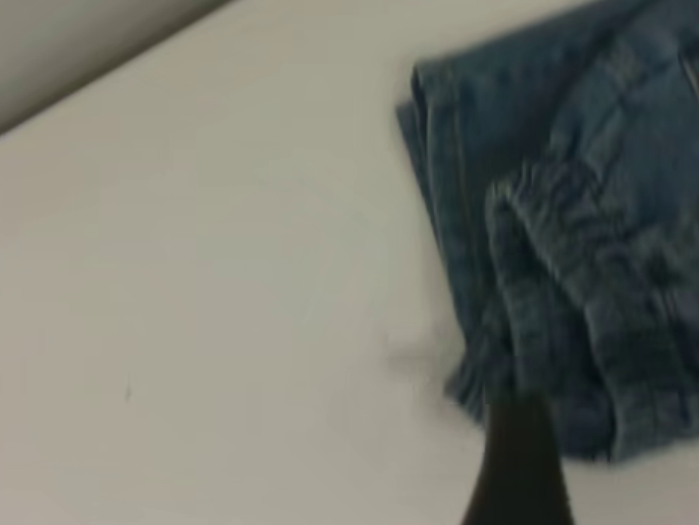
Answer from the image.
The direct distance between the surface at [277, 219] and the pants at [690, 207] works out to 7.9 inches.
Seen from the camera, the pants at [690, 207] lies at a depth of 16.3 inches.
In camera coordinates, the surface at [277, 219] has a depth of 18.8 inches.
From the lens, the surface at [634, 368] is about 15.9 inches away.
